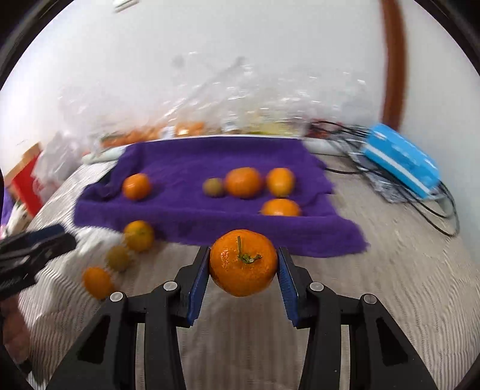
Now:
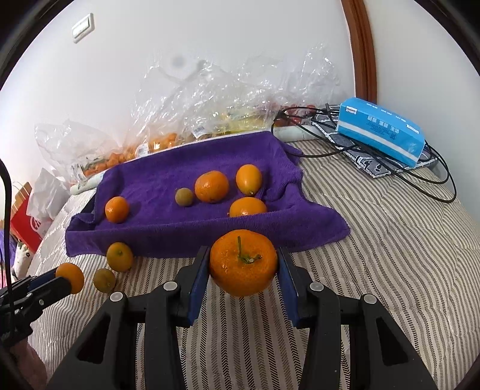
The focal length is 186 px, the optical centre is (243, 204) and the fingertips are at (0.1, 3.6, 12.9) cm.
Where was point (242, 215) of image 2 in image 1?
[274, 215]
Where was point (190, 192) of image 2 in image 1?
[220, 183]
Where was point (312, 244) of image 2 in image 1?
[334, 253]
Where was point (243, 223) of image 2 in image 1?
[275, 223]
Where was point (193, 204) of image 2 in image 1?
[222, 195]
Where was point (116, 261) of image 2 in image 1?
[136, 240]
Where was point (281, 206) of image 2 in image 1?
[311, 213]
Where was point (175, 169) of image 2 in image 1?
[204, 158]
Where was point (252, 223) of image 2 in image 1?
[284, 225]
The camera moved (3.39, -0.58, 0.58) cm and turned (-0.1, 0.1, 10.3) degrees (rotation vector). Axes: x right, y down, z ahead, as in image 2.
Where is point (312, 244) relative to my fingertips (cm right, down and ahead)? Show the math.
Same point in image 1: (334, 253)
Lens distortion: too large to triangulate
Depth ≈ 15.7 cm
Right of the camera ≈ 6.3 cm
Down from the camera ≈ 3.6 cm
From the fingertips = (right, down, depth) - fingertips = (6.3, 3.6, 15.7) - (0.1, 3.6, 12.9) = (6.2, 0.0, 2.8) cm
Between the fingers? no
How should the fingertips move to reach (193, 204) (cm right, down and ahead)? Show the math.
Same point in image 1: (222, 195)
Lens distortion: small
Corrected for the turn = (222, 195) rotated by (0.1, -0.1, -10.3) degrees = (220, 199)
Shift in x = 220 - 193 = 27 px
Pixels from centre = 220 - 243 = -23 px
Depth = (focal length × move right - pixels from centre × move ahead) / shift = (186 × 3.39 - (-23) × 0.58) / 27 = (630.54 - (-13.34)) / 27 = 643.88 / 27 = 23.8 cm
Right of the camera ≈ -6.7 cm
Down from the camera ≈ -0.1 cm
From the fingertips = (right, down, depth) - fingertips = (-6.7, -0.1, 23.8) - (0.1, 3.6, 12.9) = (-6.8, -3.7, 10.9) cm
Between the fingers? no
